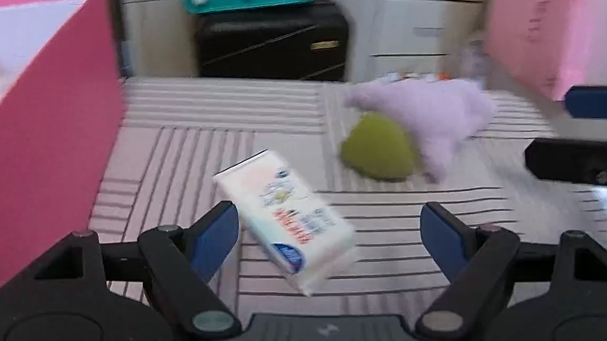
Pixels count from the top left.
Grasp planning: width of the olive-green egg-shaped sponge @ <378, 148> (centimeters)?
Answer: That'd be about 5.3 cm.
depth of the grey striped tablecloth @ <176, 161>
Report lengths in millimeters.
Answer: 257 mm or so.
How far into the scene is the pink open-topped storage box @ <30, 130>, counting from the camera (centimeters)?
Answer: Close to 13.7 cm.
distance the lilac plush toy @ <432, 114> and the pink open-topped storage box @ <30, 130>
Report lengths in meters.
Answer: Best guess: 0.255 m.
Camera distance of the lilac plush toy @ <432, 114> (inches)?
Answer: Roughly 11.1 in.
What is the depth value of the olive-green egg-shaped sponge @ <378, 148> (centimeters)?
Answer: It's 25.3 cm away.
